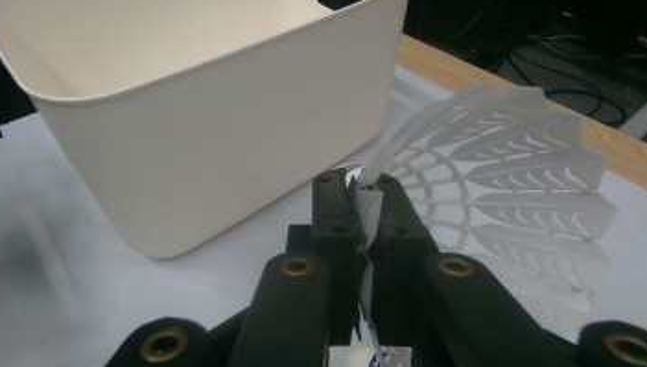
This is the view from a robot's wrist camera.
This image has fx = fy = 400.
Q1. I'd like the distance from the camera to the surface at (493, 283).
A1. The surface at (493, 283) sits about 6.6 cm away.

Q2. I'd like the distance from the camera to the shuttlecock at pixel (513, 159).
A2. The shuttlecock at pixel (513, 159) sits about 14.0 cm away.

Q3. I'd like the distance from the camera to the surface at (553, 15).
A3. The surface at (553, 15) sits about 184.5 cm away.

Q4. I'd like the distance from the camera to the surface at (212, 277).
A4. The surface at (212, 277) sits about 27.7 cm away.

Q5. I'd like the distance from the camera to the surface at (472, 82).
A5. The surface at (472, 82) sits about 48.4 cm away.

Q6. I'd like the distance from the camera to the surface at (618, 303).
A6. The surface at (618, 303) sits about 27.0 cm away.

